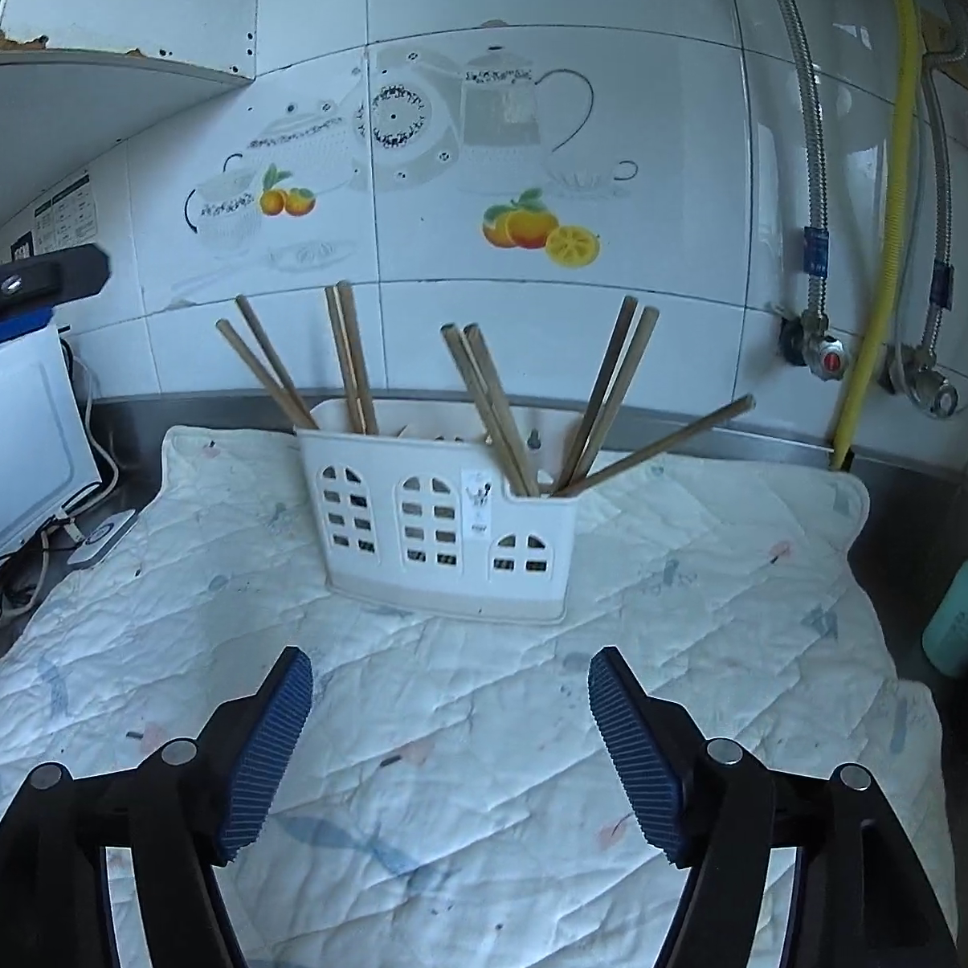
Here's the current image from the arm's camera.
the white basket at (418,520) is the destination; in depth from the camera, the quilted cloth at (450,858) goes farther
The vertical direction in the picture that takes the white basket at (418,520) to the quilted cloth at (450,858) is down.
